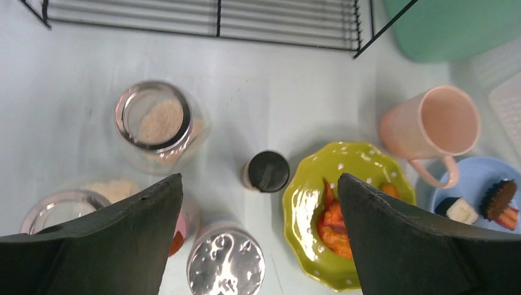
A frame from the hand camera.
If a banner gradually covered the image from the top down, which of the pink cup or the small black-capped spice jar at pixel (265, 177) would be hidden first?
The pink cup.
If someone looked at this image through the back of the sheet, on which side of the small black-capped spice jar at pixel (265, 177) would they see the bead-filled jar at pixel (161, 120), left or right?
Right.
With respect to the pink cup, does a leftward slide of the gripper in the camera image move it toward it or away from it?
Away from it.
If the wrist camera were aimed at the small black-capped spice jar at pixel (265, 177), which way should it pan to aim at the bead-filled jar at pixel (161, 120), left or right?
Left.
Pushing a blind up over this picture from the bottom, which disappears first: the small black-capped spice jar at pixel (265, 177) or the pink cup?
The small black-capped spice jar.
Which of the gripper's sides, right or left, faces away from the pink cup from the wrist camera's view?
Left.
